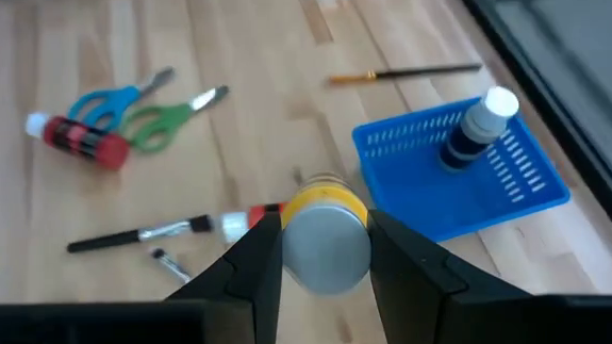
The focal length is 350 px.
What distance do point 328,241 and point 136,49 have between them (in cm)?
41.6

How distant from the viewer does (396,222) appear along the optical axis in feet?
0.32

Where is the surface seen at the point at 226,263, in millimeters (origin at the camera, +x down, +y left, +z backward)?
(19, 16, -71)

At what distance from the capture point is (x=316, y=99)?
38.6 centimetres

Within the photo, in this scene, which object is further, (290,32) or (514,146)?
(290,32)

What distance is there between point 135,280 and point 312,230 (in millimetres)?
270

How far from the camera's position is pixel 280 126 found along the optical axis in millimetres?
370

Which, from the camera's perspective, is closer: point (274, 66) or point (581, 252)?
point (581, 252)

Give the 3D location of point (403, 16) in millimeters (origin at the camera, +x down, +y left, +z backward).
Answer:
(-197, -124, -441)

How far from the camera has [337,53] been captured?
1.357ft

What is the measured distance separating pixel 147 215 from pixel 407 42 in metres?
0.35

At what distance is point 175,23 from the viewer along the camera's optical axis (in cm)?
43.0

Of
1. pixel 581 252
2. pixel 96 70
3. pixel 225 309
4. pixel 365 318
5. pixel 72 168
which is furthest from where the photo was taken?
pixel 96 70

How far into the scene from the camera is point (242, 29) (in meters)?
0.43

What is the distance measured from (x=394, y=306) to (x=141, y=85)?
0.39 meters

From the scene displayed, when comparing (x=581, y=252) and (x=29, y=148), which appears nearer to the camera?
(x=581, y=252)

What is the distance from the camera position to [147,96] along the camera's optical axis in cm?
38.3

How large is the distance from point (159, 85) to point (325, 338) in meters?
0.31

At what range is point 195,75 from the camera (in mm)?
397

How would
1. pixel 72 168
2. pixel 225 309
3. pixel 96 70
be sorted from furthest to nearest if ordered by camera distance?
pixel 96 70 → pixel 72 168 → pixel 225 309

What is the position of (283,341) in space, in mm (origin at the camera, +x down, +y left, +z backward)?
(139, 19, -285)

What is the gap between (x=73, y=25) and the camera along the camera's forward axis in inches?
16.77

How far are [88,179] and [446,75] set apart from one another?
0.40 metres
